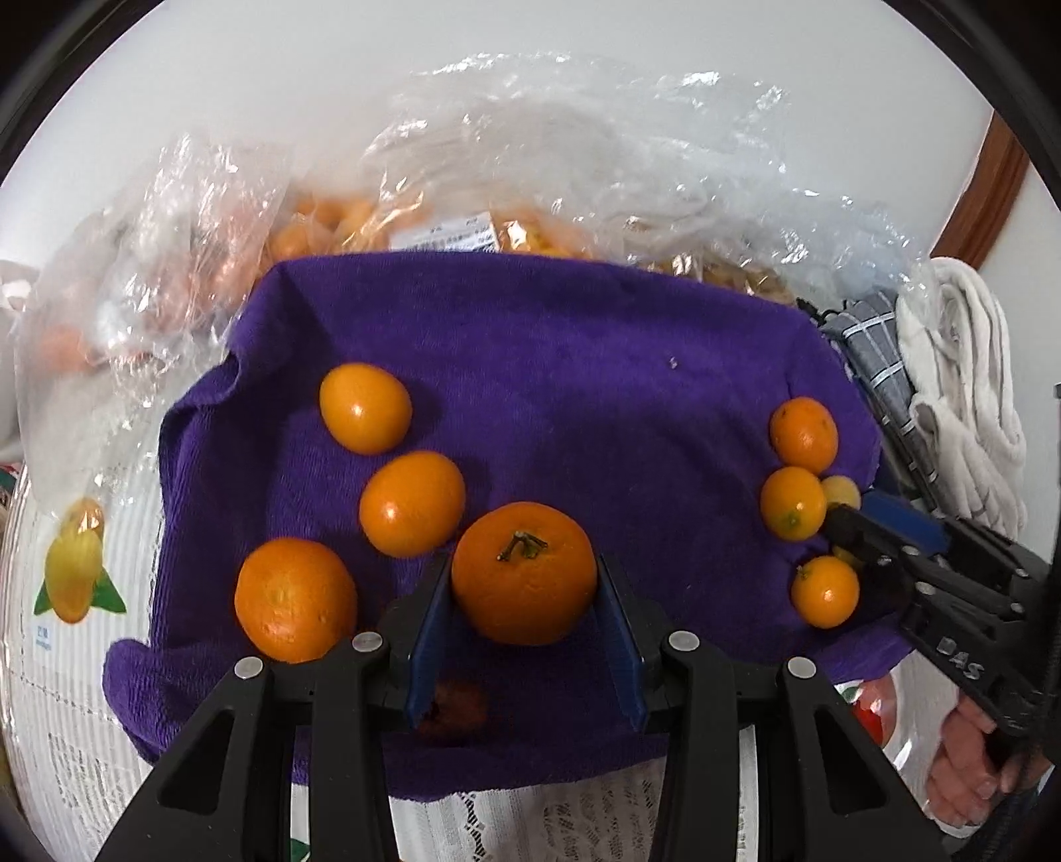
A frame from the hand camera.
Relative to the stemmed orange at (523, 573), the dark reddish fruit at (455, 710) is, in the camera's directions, 1.9 cm to the left, 4.0 cm down and 0.3 cm back.
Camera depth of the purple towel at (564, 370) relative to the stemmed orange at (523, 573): farther.
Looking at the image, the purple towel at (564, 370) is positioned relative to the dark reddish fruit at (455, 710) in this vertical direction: up.
